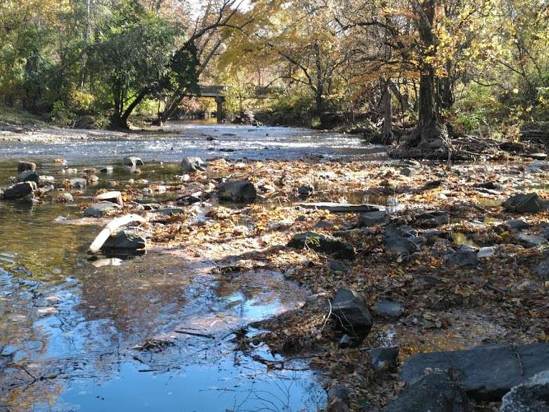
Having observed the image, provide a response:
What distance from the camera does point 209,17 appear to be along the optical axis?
3804cm

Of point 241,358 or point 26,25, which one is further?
point 26,25

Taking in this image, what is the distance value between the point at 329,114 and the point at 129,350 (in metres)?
36.7

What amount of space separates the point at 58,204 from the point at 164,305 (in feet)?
20.0

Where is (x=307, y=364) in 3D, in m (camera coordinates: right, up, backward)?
(0.23, -1.11, -4.02)

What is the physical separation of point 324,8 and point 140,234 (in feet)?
51.3

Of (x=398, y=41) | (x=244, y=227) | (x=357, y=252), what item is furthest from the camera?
(x=398, y=41)

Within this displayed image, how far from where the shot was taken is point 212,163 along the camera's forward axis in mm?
17522

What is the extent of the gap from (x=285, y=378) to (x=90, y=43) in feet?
101

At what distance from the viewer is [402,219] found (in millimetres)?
8447

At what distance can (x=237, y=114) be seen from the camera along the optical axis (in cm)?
5617

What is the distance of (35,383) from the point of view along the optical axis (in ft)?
11.9

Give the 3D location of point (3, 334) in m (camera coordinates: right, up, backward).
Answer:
(-2.08, -0.99, -4.41)

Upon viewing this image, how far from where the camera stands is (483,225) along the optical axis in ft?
27.2

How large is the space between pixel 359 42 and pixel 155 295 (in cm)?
1771

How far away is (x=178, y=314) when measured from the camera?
4.97 m

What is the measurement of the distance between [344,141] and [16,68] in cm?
1798

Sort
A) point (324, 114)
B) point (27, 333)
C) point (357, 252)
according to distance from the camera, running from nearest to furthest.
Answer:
point (27, 333) < point (357, 252) < point (324, 114)

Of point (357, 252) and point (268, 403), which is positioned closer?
point (268, 403)

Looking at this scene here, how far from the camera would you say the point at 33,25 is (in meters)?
32.5

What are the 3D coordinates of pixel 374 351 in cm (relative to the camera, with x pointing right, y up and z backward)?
(70, -101, -398)

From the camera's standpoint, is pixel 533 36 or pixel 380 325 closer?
pixel 380 325

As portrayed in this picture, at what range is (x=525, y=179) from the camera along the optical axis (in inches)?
550
